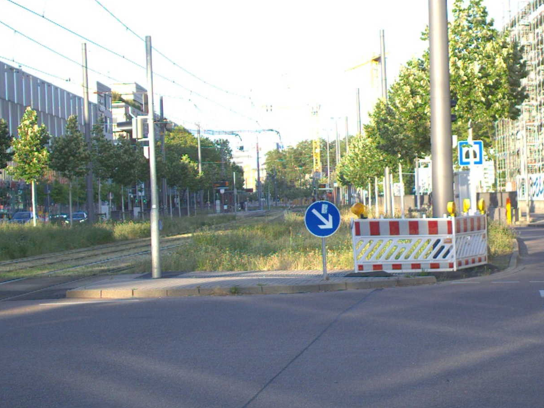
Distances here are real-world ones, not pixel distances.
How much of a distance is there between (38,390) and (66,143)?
202 feet

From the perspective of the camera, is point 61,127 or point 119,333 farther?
point 61,127

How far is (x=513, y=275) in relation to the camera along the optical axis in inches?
1094

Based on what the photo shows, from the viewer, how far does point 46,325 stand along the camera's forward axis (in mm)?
19001

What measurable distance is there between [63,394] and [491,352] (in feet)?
15.1

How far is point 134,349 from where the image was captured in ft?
52.1

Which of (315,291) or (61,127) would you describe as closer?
(315,291)

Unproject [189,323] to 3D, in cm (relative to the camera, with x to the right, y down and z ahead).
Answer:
(-101, 145, 1888)

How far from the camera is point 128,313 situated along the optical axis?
67.0 feet

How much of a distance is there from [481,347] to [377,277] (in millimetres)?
10383

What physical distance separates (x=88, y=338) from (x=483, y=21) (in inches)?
707

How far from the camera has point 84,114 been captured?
241ft

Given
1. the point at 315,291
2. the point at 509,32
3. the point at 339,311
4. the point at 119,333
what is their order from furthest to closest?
1. the point at 509,32
2. the point at 315,291
3. the point at 339,311
4. the point at 119,333

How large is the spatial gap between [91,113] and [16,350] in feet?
192

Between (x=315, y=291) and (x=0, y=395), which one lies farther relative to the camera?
(x=315, y=291)

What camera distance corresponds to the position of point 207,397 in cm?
1179

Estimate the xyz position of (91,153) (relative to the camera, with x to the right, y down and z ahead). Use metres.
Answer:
(-8.55, -2.38, 73.29)

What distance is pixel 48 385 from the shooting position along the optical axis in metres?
12.7

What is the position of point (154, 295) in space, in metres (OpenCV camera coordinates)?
(-1.79, 1.38, 23.56)

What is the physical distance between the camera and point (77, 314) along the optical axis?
2061 cm

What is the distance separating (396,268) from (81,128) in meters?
48.2

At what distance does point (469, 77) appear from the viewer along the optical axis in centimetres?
3203

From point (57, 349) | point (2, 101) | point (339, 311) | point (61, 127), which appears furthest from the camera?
point (61, 127)
